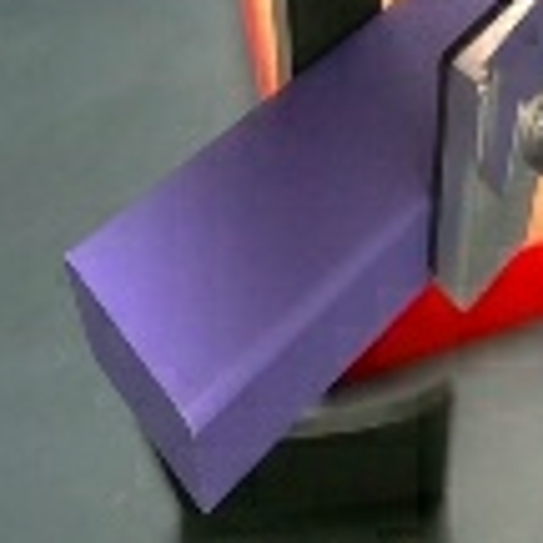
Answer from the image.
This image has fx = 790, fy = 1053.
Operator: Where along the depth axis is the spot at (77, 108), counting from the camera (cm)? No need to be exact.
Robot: 49 cm.
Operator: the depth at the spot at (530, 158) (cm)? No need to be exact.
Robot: 12 cm.
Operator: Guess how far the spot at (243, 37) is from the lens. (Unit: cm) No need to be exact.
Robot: 49 cm.
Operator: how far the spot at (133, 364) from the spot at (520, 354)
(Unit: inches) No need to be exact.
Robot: 11 in.
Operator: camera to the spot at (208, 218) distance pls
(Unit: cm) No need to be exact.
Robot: 13 cm.
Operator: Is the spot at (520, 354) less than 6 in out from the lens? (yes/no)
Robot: No.
